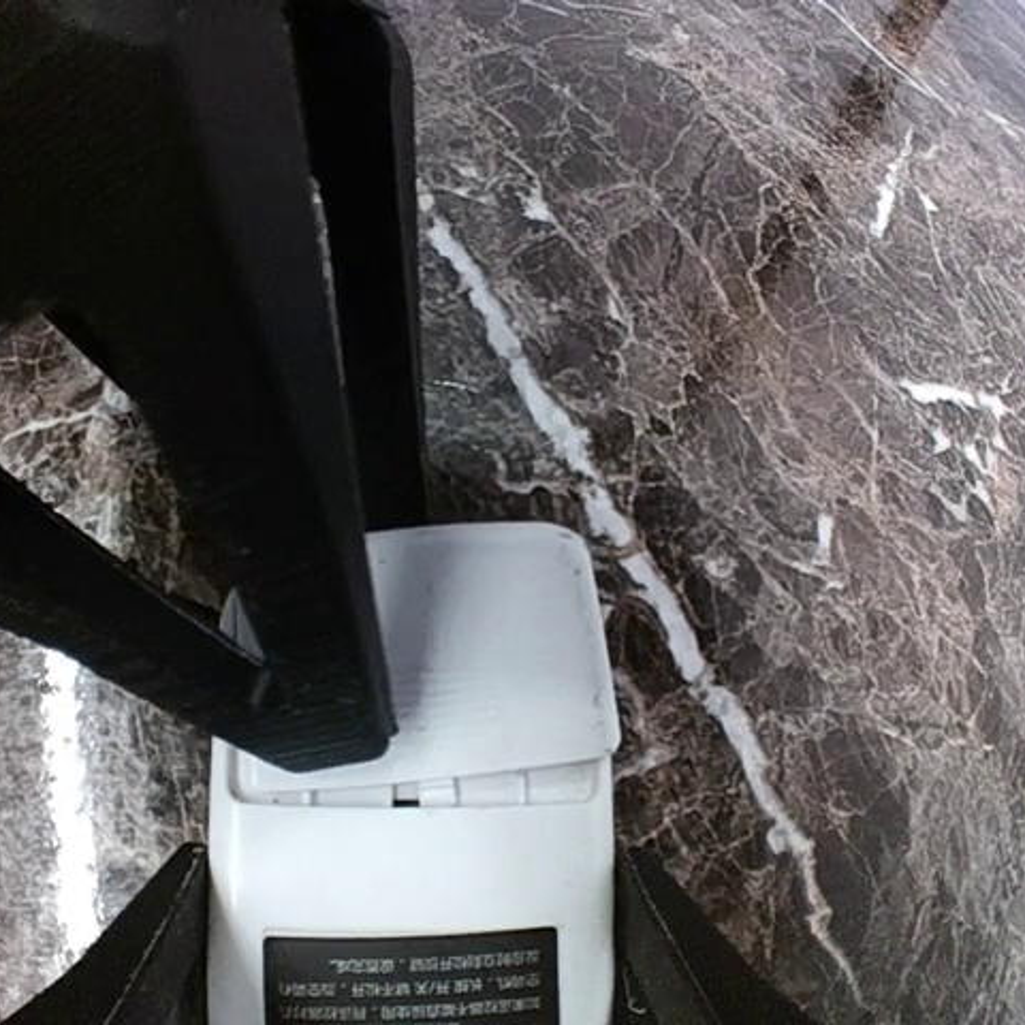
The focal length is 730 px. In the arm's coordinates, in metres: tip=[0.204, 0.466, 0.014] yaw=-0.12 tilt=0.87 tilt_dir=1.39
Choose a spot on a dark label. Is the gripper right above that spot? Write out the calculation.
Dark label: pixel (483, 976)
Going straight down, the gripper lands at: (416, 885)
Gap right in the picture ≈ 0.007 m
Gap up in the picture ≈ -0.010 m
Picture right, in the arm's axes = (cos(yaw), sin(yaw)) = (cos(-0.12), sin(-0.12)) = (0.993, -0.120)
Picture up, in the arm's axes = (-sin(yaw), cos(yaw)) = (0.120, 0.993)
Move = gap right · picture right + gap up · picture up = 0.007 · (0.993, -0.120) + (-0.010) · (0.120, 0.993) = (0.006, -0.011) m
Target = tip + move = (0.204, 0.466) + (0.006, -0.011) = (0.210, 0.455) m
Length of the move = √(0.006² + (-0.011)²) = 0.013 m
Lined up (within 0.02 m)? 0.013 < 0.02, so yes
